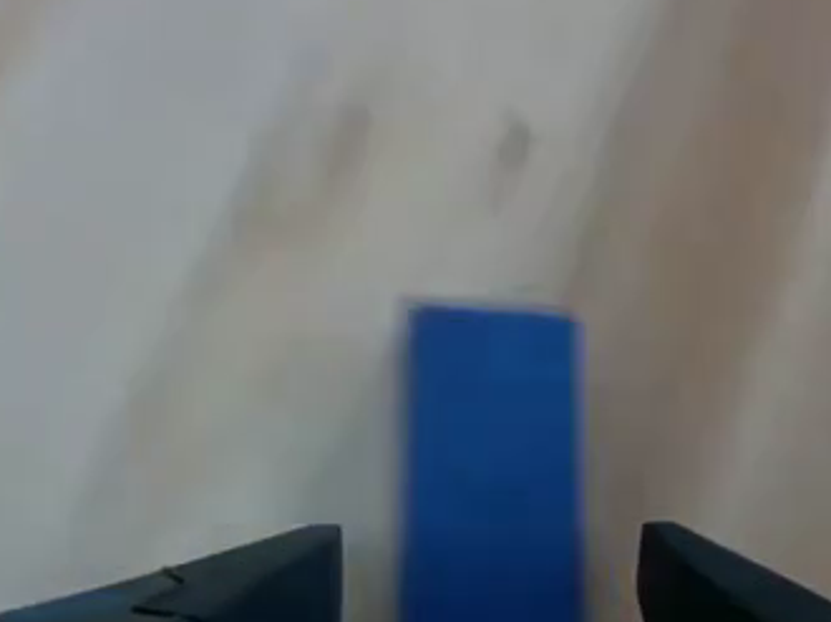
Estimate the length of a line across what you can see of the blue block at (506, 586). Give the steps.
Physical size: about 2.5 cm
Edge pixels: (401, 586), (580, 586)
Apparent size = 580 - 401 = 179 px
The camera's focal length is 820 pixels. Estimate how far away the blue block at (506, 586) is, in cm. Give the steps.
Depth = focal length * physical size / apparent size = 820 * 2.5 / 179 = 11.5 cm
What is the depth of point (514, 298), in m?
0.130
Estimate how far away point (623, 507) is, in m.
0.124
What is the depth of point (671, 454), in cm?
12.6
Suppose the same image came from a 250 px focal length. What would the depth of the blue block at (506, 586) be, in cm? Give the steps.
Depth = focal length * physical size / apparent size = 250 * 2.5 / 179 = 3.5 cm
